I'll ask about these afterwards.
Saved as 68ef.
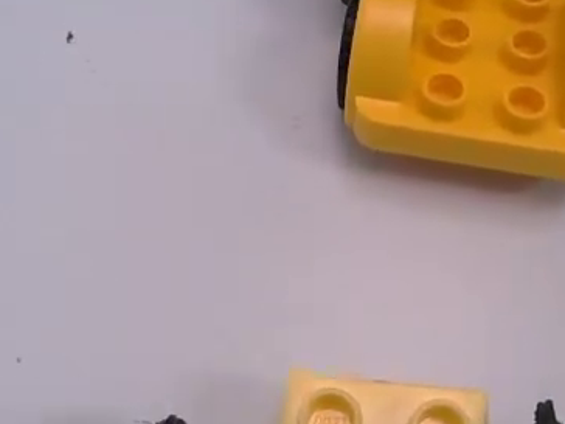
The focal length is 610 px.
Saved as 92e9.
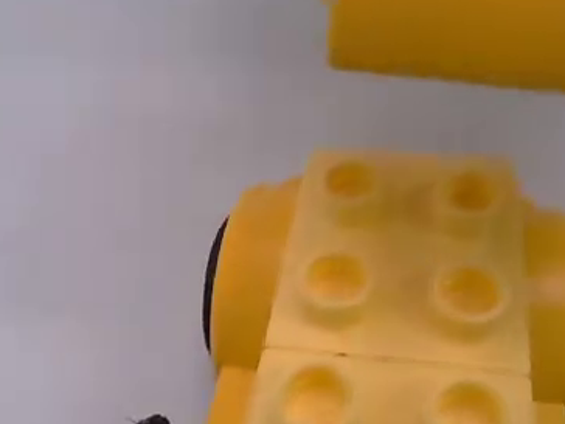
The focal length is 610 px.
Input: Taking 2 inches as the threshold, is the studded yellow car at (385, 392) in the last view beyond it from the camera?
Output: yes
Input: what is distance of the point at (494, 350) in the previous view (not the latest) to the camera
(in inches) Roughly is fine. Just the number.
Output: 4
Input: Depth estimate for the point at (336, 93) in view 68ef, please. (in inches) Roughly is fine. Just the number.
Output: 6
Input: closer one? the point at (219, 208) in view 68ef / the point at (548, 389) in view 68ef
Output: point at (548, 389) in view 68ef
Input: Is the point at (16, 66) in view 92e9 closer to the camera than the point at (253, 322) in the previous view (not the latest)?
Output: no
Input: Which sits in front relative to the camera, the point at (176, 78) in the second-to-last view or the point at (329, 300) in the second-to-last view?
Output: point at (329, 300) in the second-to-last view
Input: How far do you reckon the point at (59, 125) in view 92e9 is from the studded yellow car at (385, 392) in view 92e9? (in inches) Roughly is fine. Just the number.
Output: 5
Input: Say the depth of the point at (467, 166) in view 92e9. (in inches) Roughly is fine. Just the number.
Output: 3
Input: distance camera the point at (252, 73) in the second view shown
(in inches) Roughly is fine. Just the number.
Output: 7
